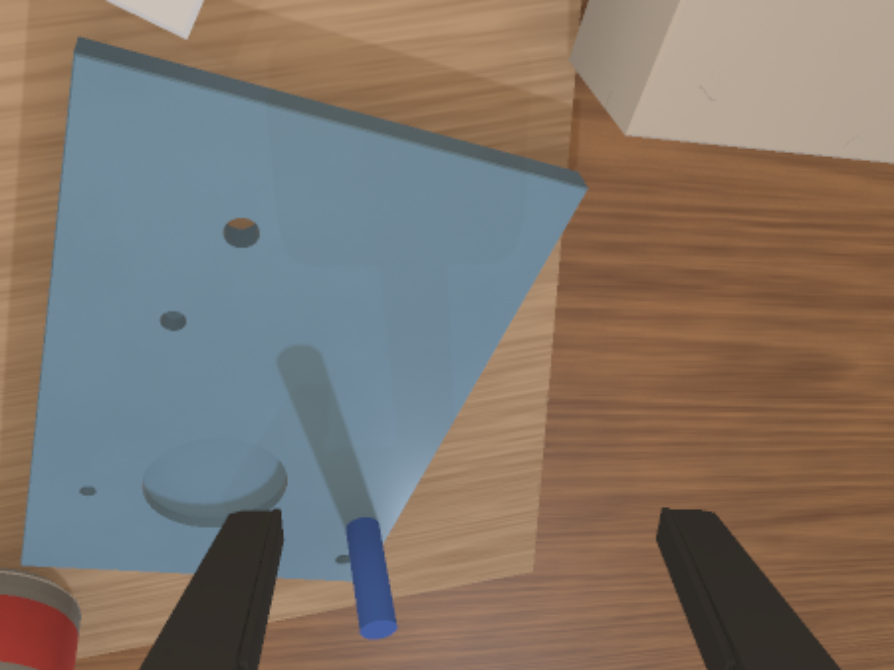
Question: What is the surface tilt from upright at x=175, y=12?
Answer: 90 deg

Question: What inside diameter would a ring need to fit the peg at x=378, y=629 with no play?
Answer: 0.5 inches

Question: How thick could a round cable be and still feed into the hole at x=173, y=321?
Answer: 0.3 inches

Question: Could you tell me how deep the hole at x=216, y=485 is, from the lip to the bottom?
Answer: 0.2 inches

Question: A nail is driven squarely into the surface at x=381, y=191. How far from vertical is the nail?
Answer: 0 deg

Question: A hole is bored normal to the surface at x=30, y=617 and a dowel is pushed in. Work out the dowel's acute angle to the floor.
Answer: 0 deg

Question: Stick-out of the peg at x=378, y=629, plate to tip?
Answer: 1.7 inches

